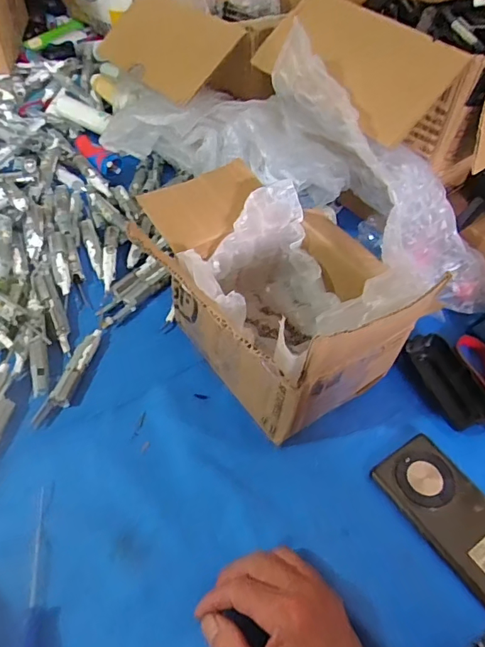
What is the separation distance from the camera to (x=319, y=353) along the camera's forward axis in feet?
1.203

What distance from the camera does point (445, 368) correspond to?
527 mm

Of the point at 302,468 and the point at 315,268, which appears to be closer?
the point at 302,468

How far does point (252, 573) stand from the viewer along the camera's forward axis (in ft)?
1.207

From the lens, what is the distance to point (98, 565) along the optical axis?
39.7cm

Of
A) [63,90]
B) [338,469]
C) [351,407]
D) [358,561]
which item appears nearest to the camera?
[358,561]

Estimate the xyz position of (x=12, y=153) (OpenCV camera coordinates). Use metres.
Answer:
(-0.334, -0.246, 0.713)

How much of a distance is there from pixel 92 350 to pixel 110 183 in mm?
289

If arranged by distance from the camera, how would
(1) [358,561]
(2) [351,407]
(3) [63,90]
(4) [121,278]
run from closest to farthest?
(1) [358,561] < (2) [351,407] < (4) [121,278] < (3) [63,90]

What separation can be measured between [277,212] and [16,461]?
0.360 metres

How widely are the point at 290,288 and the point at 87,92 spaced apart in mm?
555

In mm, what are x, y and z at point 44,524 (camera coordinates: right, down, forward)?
(-167, 171, 416)

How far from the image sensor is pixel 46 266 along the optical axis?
22.80 inches

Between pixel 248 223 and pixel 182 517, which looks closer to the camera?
pixel 182 517

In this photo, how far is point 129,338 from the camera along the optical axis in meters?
0.546

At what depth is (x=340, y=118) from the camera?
0.470m

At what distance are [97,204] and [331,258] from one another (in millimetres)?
327

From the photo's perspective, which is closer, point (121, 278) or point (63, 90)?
point (121, 278)

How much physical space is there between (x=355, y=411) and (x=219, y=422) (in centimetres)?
13.9

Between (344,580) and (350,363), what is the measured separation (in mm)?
178

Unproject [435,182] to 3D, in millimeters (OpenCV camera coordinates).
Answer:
(206, -150, 524)

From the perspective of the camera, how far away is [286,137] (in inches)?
24.26

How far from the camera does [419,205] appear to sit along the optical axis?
52.8 centimetres
